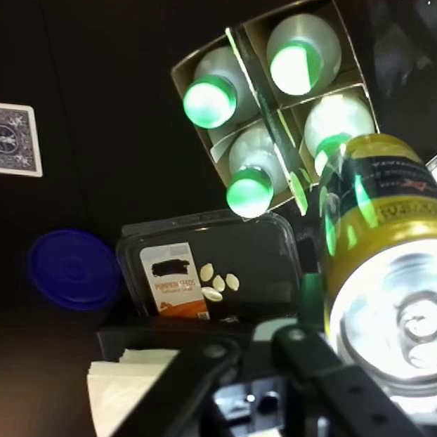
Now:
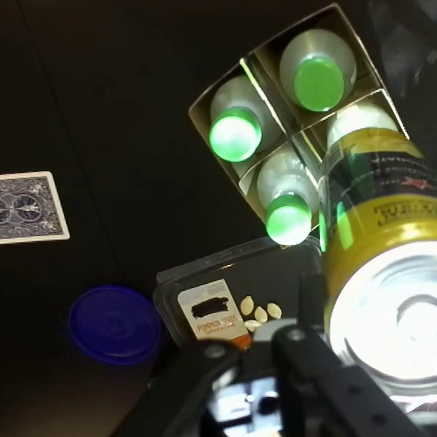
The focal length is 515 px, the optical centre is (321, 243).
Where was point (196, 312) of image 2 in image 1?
[156, 271]
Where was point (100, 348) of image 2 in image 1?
[56, 289]
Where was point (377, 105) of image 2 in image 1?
[360, 99]
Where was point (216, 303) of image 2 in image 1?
[176, 265]
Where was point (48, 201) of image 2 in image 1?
[26, 136]
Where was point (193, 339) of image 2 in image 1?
[150, 298]
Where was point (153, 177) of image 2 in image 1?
[134, 131]
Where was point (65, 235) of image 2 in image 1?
[38, 173]
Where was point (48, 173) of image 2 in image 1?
[30, 109]
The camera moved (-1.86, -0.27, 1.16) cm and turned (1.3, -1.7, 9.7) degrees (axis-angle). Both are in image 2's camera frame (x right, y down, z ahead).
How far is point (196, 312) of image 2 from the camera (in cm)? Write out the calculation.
In image 1: (156, 271)
Lens distortion: small
With the camera's turn undone = (156, 271) rotated by (-1.3, 1.7, -9.7) degrees = (180, 308)
Shift in x = 180 - 196 = -16 px
Pixels from centre = 180 - 321 = -141 px
Depth = (focal length * move right - pixels from centre * move ahead) / shift = (515 * (-1.86) - (-141) * 1.16) / (-16) = (-957.9 - (-163.56)) / (-16) = -794.34 / (-16) = 49.6 cm
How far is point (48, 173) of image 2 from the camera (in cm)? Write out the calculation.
In image 1: (30, 109)
Lens distortion: small
With the camera's turn undone = (30, 109) rotated by (-1.3, 1.7, -9.7) degrees = (34, 172)
Shift in x = 34 - 48 = -14 px
Pixels from centre = 34 - 321 = -287 px
Depth = (focal length * move right - pixels from centre * move ahead) / shift = (515 * (-1.86) - (-287) * 1.16) / (-14) = (-957.9 - (-332.92)) / (-14) = -624.98 / (-14) = 44.6 cm
